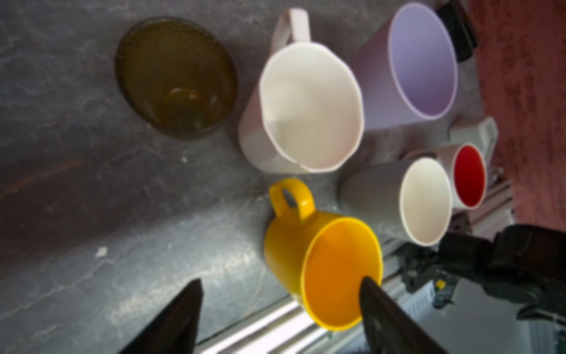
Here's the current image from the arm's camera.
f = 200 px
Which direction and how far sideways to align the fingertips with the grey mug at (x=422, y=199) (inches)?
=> right 6.4
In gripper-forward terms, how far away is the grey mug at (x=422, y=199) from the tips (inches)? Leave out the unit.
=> 4.9
